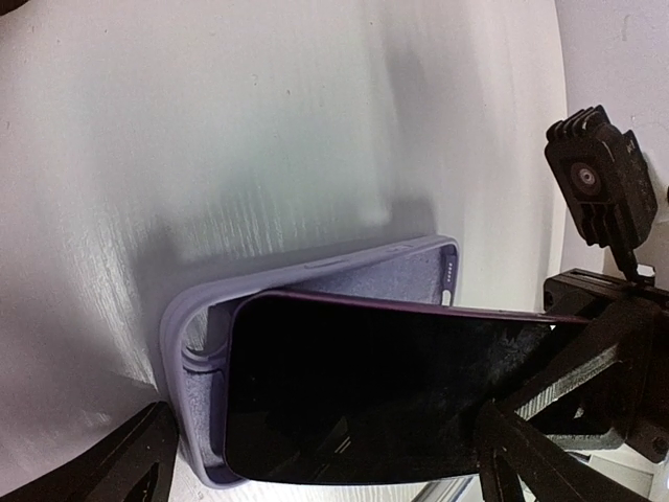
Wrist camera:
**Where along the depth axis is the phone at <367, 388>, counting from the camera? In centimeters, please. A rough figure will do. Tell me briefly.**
Looks like 10 cm.

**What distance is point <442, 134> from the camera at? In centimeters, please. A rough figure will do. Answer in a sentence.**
It's 18 cm away.

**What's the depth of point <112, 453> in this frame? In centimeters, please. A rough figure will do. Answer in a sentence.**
I'd estimate 6 cm.

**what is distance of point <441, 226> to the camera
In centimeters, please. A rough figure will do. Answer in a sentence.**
Its depth is about 19 cm.

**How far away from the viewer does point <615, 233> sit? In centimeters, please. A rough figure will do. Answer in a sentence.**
It's roughly 11 cm from the lens.

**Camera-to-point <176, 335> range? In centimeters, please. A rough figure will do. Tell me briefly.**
9 cm.

